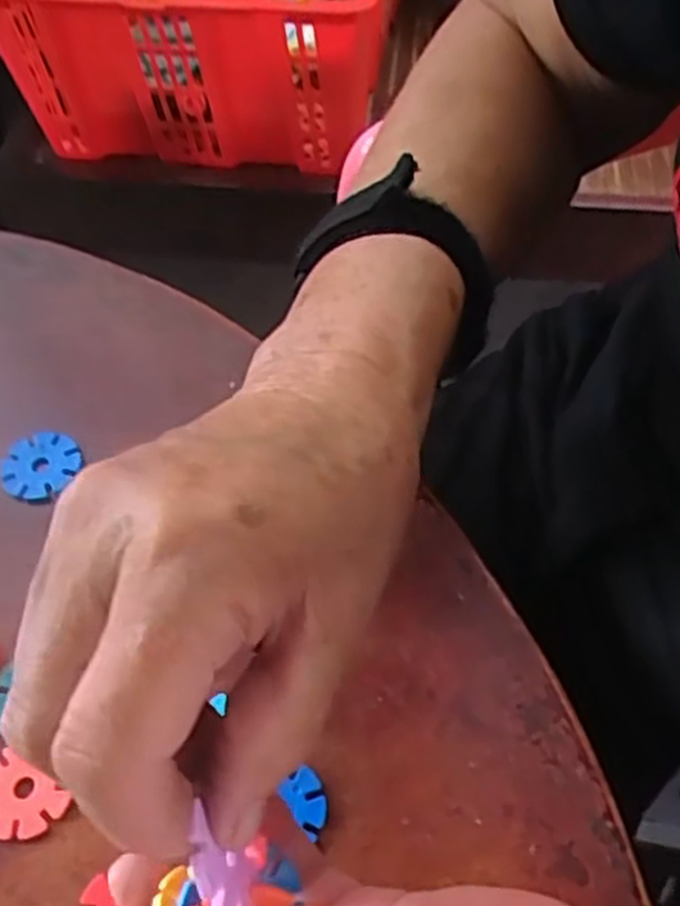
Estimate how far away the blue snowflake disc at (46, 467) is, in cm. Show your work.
Edge pixels: (0, 463), (84, 463)
True size ≈ 3.5 cm
Size in the image = 84 - 0 = 84 px
Focal length ≈ 850 px
Distance = focal length × true size / size in the image = 850 × 3.5 / 84 = 35.4 cm
